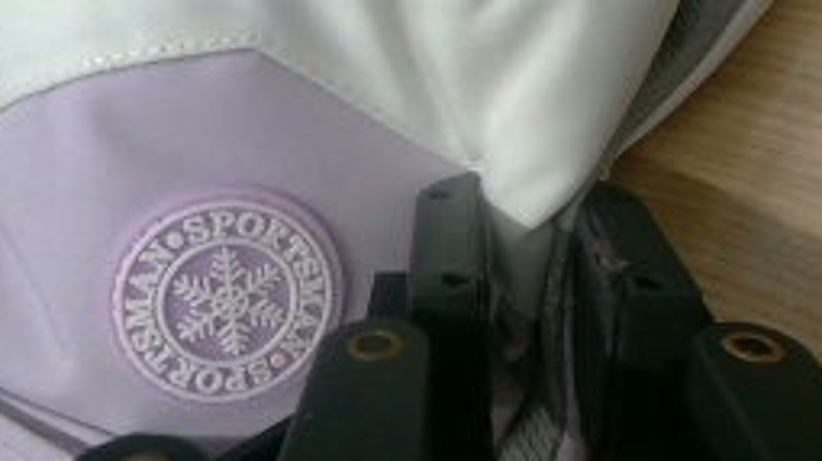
- How broad is the round snowflake badge? No need to be exact.
- Something like 0.03 m.
